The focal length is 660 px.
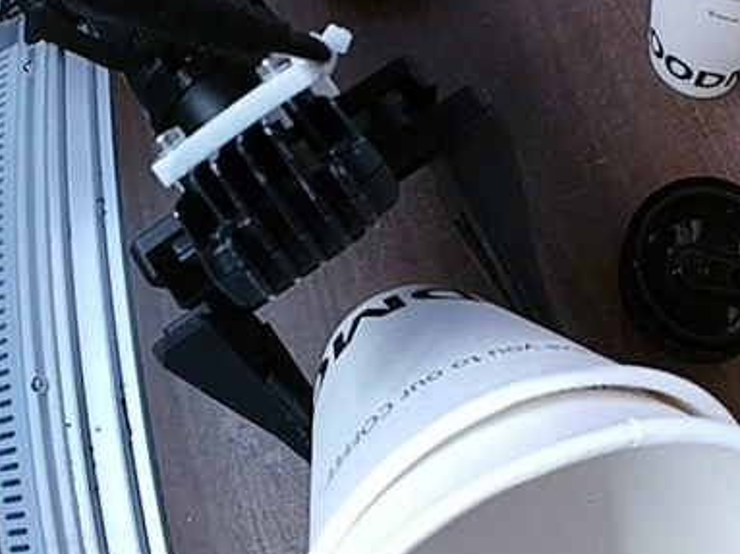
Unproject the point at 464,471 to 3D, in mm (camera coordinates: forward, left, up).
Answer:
(81, -12, -25)

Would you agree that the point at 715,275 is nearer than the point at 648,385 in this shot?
No

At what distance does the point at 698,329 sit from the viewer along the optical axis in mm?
291

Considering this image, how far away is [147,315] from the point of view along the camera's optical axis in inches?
15.27

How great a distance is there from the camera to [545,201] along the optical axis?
36.3 cm

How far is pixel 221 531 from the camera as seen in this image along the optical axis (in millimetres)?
340

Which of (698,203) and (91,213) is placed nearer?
(698,203)

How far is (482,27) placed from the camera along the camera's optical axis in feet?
1.332

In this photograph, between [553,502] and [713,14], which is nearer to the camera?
[553,502]

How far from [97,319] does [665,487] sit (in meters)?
0.360

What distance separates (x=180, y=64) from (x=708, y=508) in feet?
0.607

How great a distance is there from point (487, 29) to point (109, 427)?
348 millimetres

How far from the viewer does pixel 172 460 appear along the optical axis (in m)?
0.357

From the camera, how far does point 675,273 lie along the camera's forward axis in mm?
308

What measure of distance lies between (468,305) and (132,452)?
0.925 ft

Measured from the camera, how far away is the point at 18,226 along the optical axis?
1.411 feet

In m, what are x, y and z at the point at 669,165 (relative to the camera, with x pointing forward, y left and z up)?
(0.355, -0.176, 0.065)

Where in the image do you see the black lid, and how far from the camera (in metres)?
(706, 267), 0.305 metres
